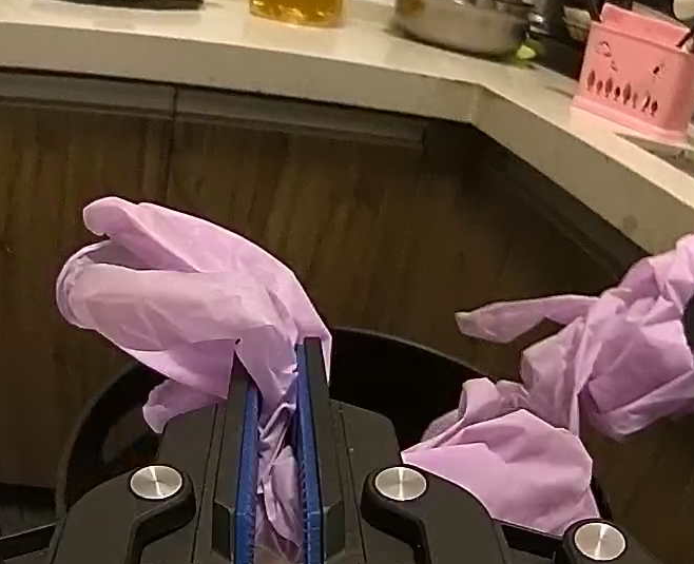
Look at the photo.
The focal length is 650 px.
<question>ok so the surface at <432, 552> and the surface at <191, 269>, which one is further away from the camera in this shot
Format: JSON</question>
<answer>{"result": "surface at <191, 269>"}</answer>
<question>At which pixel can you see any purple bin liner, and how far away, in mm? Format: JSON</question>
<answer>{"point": [181, 291], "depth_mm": 119}</answer>
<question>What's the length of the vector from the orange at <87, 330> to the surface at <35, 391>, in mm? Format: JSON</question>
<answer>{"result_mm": null}</answer>
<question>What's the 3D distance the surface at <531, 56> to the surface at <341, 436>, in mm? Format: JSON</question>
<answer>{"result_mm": 1259}</answer>
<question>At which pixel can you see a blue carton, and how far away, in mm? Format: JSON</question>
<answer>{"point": null, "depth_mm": null}</answer>
